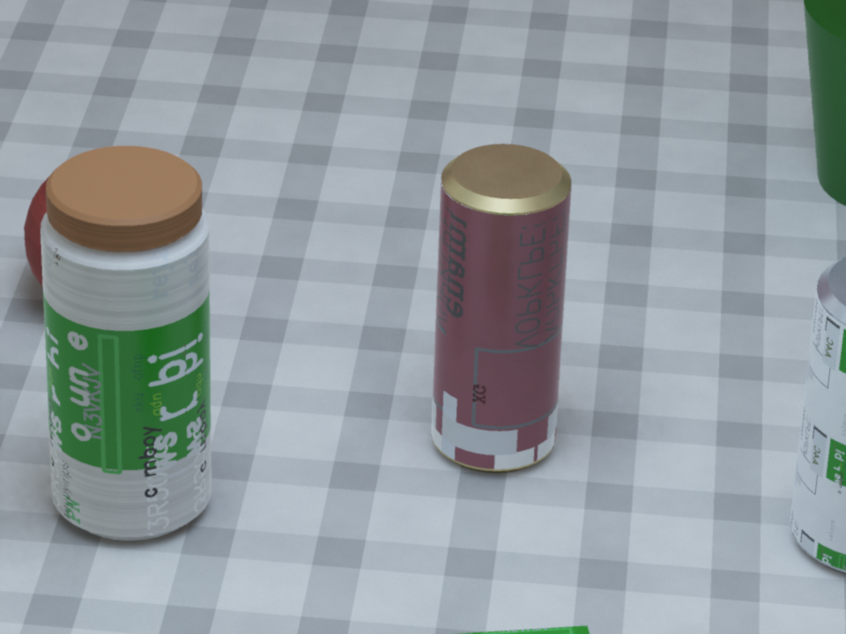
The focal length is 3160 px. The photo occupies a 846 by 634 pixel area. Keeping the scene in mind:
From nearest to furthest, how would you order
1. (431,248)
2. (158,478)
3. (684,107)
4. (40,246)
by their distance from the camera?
(158,478) < (40,246) < (431,248) < (684,107)

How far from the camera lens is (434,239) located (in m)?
1.49

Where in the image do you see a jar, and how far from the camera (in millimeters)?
(128, 342), 1226 millimeters

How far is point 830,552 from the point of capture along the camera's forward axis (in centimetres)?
127.4

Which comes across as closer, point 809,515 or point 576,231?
point 809,515

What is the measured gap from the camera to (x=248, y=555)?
1279 millimetres

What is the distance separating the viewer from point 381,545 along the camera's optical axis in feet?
4.22

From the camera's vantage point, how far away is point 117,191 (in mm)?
1218

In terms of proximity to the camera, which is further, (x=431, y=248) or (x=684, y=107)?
(x=684, y=107)

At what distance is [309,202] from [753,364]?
0.791ft

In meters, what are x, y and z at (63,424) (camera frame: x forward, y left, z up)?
(1.260, 0.143, -0.043)

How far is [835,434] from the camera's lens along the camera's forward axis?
1.25 metres

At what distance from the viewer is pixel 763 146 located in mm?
1576

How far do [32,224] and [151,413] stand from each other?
18.4cm

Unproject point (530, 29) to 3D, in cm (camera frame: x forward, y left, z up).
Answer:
(167.5, -5.7, 15.2)

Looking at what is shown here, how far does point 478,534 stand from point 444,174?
0.15 m

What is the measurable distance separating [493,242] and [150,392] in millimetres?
150

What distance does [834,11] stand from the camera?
1.49 m
